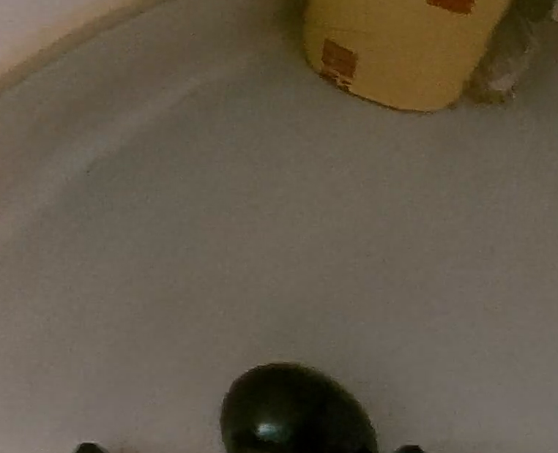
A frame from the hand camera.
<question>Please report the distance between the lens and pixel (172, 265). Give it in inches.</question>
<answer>Depth: 5.5 inches.</answer>
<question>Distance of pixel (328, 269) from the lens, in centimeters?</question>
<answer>Roughly 14.5 centimeters from the viewpoint.</answer>
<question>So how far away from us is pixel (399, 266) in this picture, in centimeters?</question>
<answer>15.0 centimeters.</answer>
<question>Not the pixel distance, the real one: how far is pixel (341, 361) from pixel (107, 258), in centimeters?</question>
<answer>Roughly 8.0 centimeters.</answer>
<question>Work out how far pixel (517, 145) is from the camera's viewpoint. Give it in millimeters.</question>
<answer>Roughly 203 millimeters from the viewpoint.</answer>
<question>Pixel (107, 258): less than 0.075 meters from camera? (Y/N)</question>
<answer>N</answer>
